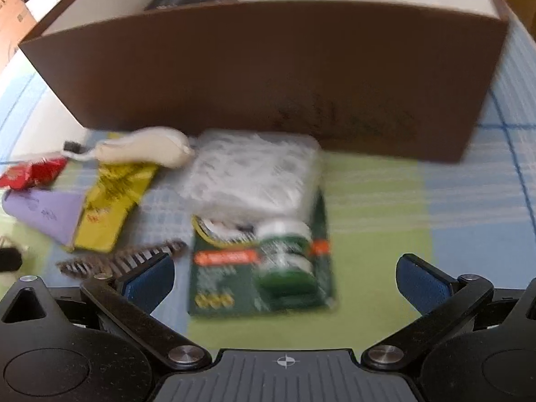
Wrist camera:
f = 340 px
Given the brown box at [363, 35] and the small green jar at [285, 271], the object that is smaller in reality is the small green jar.
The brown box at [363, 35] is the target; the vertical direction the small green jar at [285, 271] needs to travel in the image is up.
